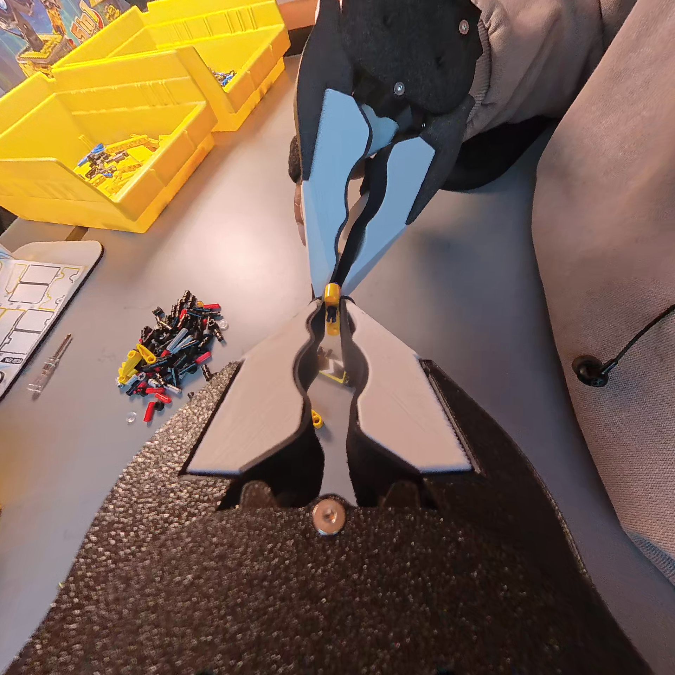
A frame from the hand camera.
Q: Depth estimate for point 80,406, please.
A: about 25.5 centimetres
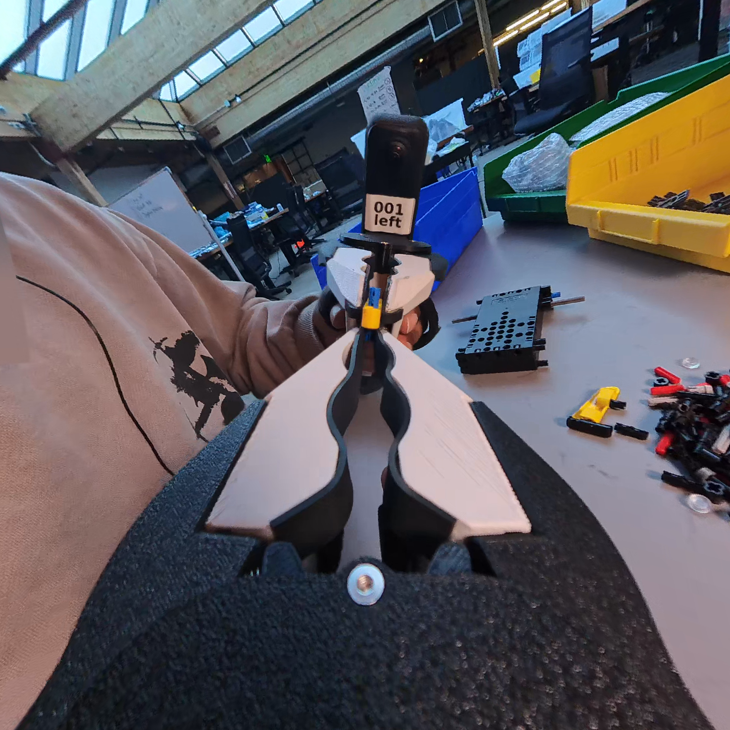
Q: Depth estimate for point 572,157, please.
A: about 38.3 centimetres
